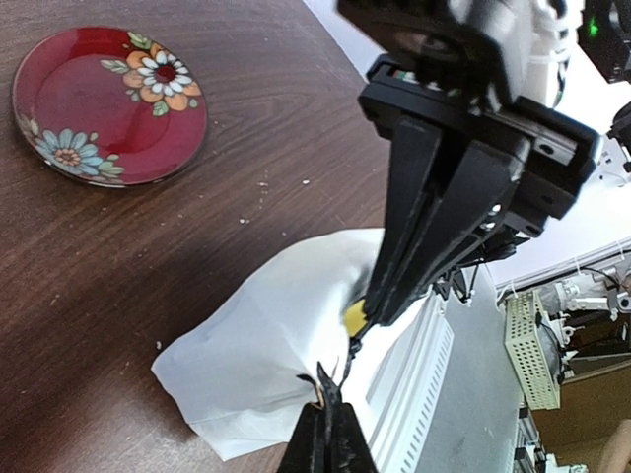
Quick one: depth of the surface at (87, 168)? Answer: 16.7 cm
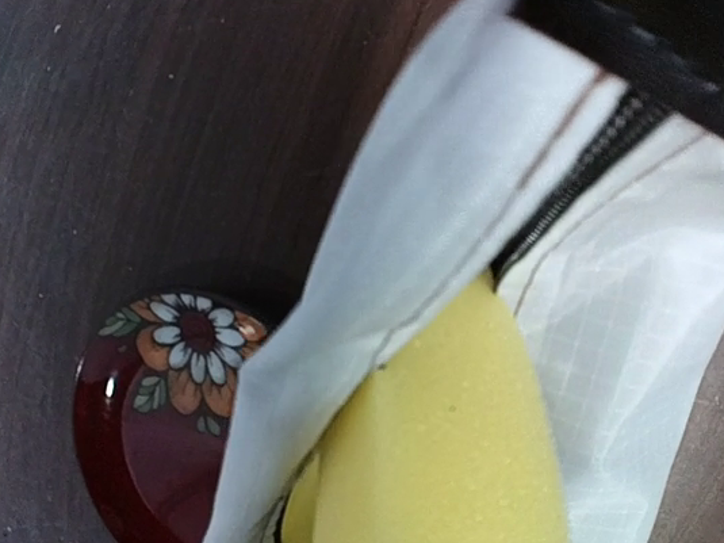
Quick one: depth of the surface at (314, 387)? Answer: 6.8 cm
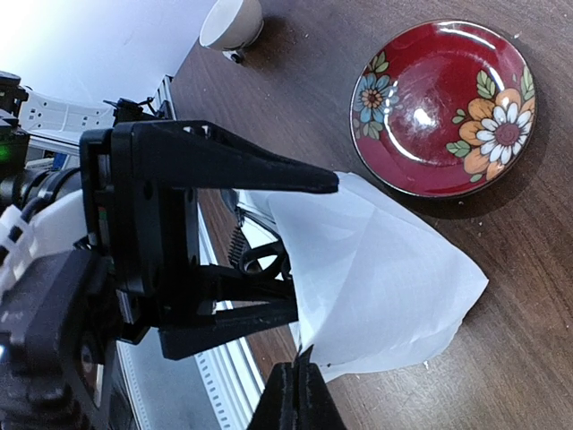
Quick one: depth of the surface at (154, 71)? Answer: 68.3 cm
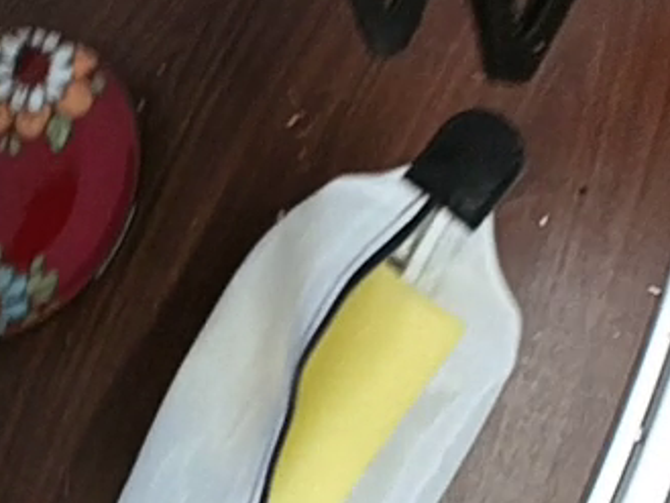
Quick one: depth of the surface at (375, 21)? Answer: 23.7 cm
